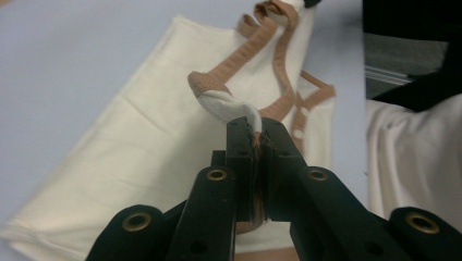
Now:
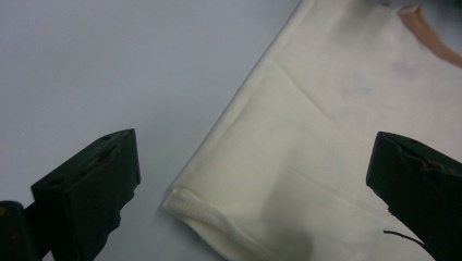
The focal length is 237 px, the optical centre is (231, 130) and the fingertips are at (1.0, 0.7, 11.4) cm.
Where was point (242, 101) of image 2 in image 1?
[86, 136]
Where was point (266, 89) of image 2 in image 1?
[110, 122]
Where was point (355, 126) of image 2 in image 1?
[184, 132]
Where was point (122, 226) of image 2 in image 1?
out of view
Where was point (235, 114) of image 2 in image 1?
[78, 148]
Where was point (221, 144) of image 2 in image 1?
[57, 175]
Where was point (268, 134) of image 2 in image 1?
[103, 157]
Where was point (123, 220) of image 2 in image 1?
out of view
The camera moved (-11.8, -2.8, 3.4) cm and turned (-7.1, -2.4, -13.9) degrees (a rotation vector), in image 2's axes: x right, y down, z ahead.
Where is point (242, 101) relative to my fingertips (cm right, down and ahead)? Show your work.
Same point in image 1: (86, 136)
Lens distortion: small
Corrected for the turn = (86, 136) rotated by (7.1, 2.4, 13.9) degrees = (104, 73)
Disparity in x = 104 - 242 = -138 px
Pixels from centre = 104 - 231 = -127 px
Depth = (focal length * move right - pixels from centre * move ahead) / disparity = (237 * (-11.8) - (-127) * 3.4) / (-138) = (-2796.6 - (-431.8)) / (-138) = -2364.8 / (-138) = 17.1 cm
Right of the camera = (x - centre x) * depth / focal length = (242 - 231) * 17.1 / 237 = 0.8 cm
Down from the camera = (y - centre y) * depth / focal length = (101 - 130) * 17.1 / 237 = -2.1 cm
From the fingertips = (right, down, depth) - fingertips = (0.8, -2.1, 17.1) - (1.0, 0.7, 11.4) = (-0.2, -2.8, 5.7) cm
Between the fingers? no
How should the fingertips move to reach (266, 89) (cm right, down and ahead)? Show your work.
Same point in image 1: (110, 122)
Lens distortion: small
Corrected for the turn = (110, 122) rotated by (7.1, 2.4, 13.9) degrees = (129, 65)
Disparity in x = 129 - 266 = -137 px
Pixels from centre = 129 - 231 = -102 px
Depth = (focal length * move right - pixels from centre * move ahead) / disparity = (237 * (-11.8) - (-102) * 3.4) / (-137) = (-2796.6 - (-346.8)) / (-137) = -2449.8 / (-137) = 17.9 cm
Right of the camera = (x - centre x) * depth / focal length = (266 - 231) * 17.9 / 237 = 2.6 cm
Down from the camera = (y - centre y) * depth / focal length = (89 - 130) * 17.9 / 237 = -3.1 cm
From the fingertips = (right, down, depth) - fingertips = (2.6, -3.1, 17.9) - (1.0, 0.7, 11.4) = (1.6, -3.8, 6.5) cm
Between the fingers? no
